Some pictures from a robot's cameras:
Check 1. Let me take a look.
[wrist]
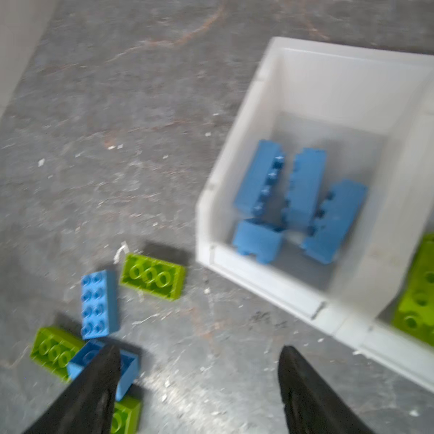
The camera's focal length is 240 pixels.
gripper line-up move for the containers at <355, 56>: Right by 110 mm / up by 105 mm.
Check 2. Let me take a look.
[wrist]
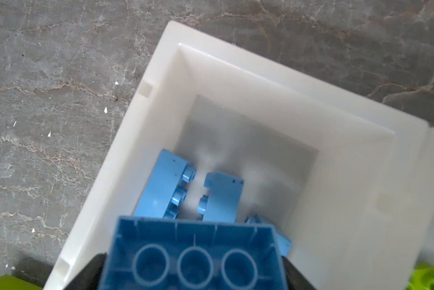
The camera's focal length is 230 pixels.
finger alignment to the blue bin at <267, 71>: Right by 35 mm / up by 66 mm.
